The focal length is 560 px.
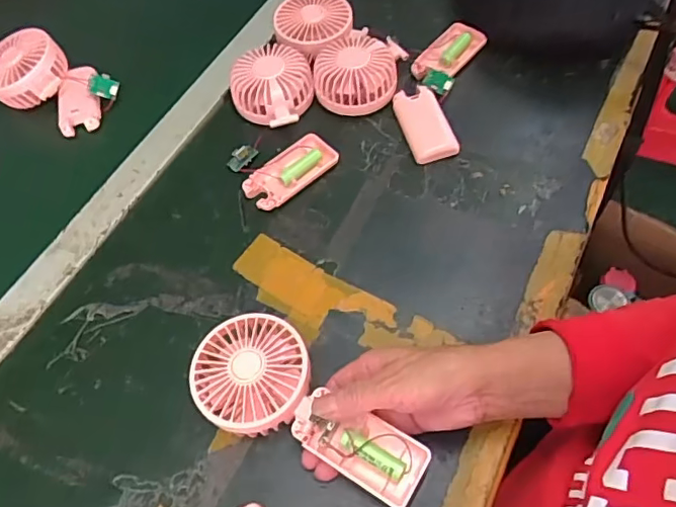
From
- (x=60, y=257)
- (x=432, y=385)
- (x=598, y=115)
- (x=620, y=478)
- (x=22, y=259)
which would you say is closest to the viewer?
(x=620, y=478)

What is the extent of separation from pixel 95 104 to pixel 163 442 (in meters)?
0.370

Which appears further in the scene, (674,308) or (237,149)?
(237,149)

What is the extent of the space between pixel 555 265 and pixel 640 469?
0.229 metres

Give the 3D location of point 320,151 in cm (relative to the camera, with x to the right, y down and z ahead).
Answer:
(-1.8, -10.3, 56.0)

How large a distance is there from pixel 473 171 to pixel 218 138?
26.5 cm

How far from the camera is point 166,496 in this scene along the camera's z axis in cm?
41.7

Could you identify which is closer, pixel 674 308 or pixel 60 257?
pixel 674 308

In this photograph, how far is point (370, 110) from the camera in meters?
0.591

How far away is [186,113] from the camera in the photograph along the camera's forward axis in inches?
23.43

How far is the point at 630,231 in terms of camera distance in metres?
0.931

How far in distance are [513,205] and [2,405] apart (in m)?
0.474

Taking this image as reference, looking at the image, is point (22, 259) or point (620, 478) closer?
point (620, 478)

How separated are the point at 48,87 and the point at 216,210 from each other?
0.239 m

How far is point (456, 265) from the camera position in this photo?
0.502 meters

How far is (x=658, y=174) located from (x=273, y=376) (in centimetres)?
119.0

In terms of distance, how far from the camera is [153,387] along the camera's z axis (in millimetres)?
462

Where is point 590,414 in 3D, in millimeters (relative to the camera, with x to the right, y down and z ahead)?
(175, 112, 397)

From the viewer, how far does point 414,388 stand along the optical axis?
374mm

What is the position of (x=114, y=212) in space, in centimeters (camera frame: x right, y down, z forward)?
(-21.7, -4.0, 54.3)

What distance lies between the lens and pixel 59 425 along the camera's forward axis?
0.447m

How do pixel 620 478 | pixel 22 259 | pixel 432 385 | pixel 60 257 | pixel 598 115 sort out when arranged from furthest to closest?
pixel 22 259, pixel 598 115, pixel 60 257, pixel 432 385, pixel 620 478

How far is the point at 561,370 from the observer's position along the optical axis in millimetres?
386
